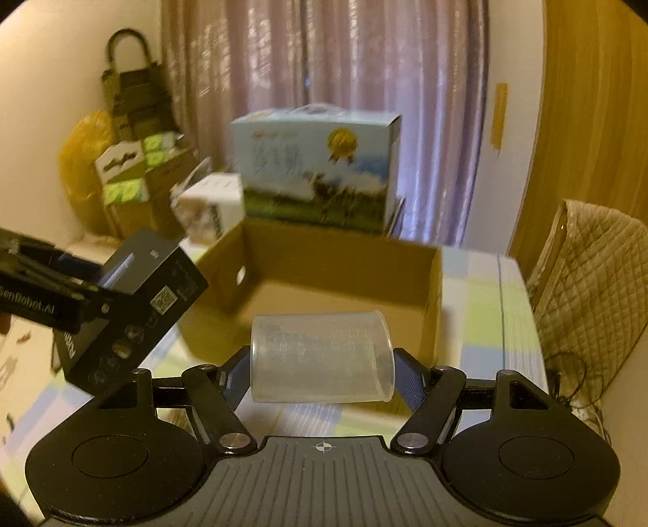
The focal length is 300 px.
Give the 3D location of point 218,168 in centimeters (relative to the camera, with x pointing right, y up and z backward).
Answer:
(-65.8, 70.6, -172.5)

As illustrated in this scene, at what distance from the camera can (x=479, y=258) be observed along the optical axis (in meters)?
0.618

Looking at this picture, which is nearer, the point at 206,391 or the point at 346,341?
the point at 206,391

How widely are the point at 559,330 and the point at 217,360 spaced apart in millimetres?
734

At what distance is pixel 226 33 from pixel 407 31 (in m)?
0.960

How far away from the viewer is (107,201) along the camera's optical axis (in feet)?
3.495

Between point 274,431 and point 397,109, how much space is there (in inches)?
54.52

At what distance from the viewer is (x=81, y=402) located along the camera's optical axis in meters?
0.342

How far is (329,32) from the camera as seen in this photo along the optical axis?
1068 millimetres

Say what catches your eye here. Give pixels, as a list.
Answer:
- clear cup (320, 356)

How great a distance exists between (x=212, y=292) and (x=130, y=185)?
94.4cm

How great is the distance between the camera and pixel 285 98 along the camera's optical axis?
1.360 m

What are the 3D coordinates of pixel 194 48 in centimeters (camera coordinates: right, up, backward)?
(-77.3, 138.8, -129.2)

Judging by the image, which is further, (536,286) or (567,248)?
(536,286)

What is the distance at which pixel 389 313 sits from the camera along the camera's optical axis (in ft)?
1.629

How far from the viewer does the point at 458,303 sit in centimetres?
51.0

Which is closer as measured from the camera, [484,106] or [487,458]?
[487,458]

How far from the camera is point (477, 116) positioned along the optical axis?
1.062 meters
